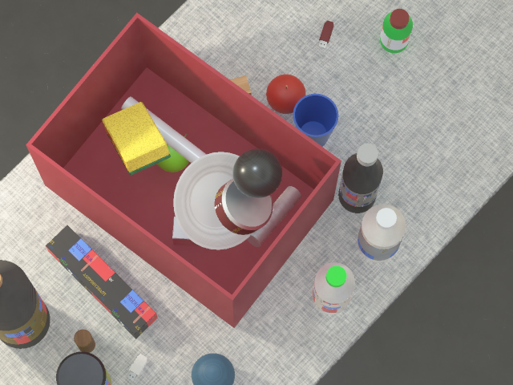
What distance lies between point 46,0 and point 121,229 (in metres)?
1.098

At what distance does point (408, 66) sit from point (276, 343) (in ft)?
1.658

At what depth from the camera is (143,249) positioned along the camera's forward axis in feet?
7.737

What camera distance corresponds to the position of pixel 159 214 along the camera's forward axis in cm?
246.3

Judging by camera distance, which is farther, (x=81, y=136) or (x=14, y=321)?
(x=81, y=136)

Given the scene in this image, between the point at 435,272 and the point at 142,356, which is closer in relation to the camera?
the point at 142,356

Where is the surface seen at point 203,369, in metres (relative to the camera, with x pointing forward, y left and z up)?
(2.338, 0.080, -0.266)

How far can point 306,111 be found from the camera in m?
2.464

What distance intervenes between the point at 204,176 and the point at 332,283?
0.828 ft

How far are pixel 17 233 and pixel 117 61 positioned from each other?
32.4 cm

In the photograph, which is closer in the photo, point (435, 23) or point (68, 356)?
point (68, 356)

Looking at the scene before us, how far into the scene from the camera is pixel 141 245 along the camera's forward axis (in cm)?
233.4

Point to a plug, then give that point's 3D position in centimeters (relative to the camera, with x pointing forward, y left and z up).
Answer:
(137,366), at (239.2, 18.3, -26.8)

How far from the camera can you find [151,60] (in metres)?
2.475

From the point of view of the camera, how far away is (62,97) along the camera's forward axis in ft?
10.650

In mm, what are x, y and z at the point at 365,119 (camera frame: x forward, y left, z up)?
(2510, -175, 117)

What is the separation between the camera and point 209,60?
2.536m

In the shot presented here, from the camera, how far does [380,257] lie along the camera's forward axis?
94.84 inches
